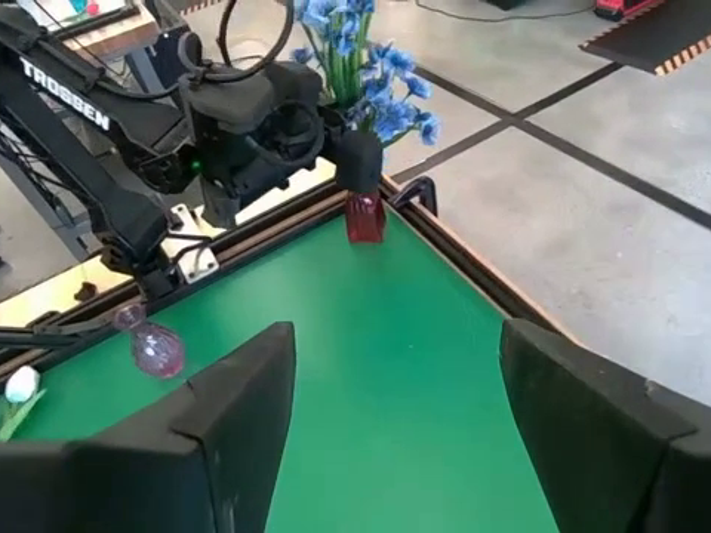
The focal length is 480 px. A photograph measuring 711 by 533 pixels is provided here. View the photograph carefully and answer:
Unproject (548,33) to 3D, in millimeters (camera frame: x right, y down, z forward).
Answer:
(1105, -1335, 2755)

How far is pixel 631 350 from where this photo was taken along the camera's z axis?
1.420 m

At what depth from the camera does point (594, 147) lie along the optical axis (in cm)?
204.5

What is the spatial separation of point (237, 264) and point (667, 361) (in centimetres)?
127.9

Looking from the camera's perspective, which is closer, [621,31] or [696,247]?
[696,247]

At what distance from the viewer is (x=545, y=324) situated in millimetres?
565

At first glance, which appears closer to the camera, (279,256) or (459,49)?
(279,256)

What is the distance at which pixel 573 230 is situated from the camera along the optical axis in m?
1.762

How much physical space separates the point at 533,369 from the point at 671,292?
68.06 inches

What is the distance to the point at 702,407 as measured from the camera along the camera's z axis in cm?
6.6

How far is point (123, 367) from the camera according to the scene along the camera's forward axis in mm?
635

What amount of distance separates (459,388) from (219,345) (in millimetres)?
312

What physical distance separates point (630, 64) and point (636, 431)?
2861 millimetres

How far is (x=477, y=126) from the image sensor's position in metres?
2.279

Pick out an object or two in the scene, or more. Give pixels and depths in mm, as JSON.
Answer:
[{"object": "small red vase", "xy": [366, 218], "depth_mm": 686}]

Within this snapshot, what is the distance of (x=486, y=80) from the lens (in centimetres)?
253.6

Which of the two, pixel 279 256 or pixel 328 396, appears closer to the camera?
pixel 328 396

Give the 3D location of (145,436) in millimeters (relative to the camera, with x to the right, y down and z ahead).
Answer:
(-26, 21, 60)
